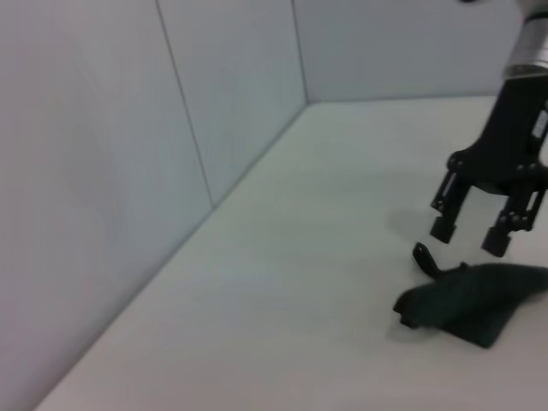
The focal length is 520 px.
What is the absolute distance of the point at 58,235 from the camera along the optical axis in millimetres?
478

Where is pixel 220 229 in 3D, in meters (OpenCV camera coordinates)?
(-0.061, 0.027, 0.665)

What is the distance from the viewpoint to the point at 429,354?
1.431 ft

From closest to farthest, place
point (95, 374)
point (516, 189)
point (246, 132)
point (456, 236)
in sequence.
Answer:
point (516, 189) → point (95, 374) → point (456, 236) → point (246, 132)

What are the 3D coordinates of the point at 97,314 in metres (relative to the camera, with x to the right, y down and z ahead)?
(-0.173, 0.108, 0.532)

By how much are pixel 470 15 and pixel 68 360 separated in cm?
74.6

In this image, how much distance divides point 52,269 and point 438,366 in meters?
0.344

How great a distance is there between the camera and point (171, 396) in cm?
44.4

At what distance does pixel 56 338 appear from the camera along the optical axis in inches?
19.24

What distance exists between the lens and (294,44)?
3.008ft

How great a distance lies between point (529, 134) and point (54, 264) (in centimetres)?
41.6

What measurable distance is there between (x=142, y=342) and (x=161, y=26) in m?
0.337

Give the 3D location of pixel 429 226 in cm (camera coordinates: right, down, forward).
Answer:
(18.2, 2.1, 59.3)

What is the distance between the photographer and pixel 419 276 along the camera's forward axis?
1.712 ft

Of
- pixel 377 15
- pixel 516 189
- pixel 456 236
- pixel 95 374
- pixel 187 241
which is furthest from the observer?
pixel 377 15

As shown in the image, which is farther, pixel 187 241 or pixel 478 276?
pixel 187 241

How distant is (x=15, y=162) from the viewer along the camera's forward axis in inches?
16.92

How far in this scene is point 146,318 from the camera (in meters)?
0.538

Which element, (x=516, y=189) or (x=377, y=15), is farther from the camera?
(x=377, y=15)

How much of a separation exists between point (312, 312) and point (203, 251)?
18.0 centimetres

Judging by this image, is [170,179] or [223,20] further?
[223,20]

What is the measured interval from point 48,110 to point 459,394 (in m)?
0.406

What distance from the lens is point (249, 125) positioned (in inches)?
30.97
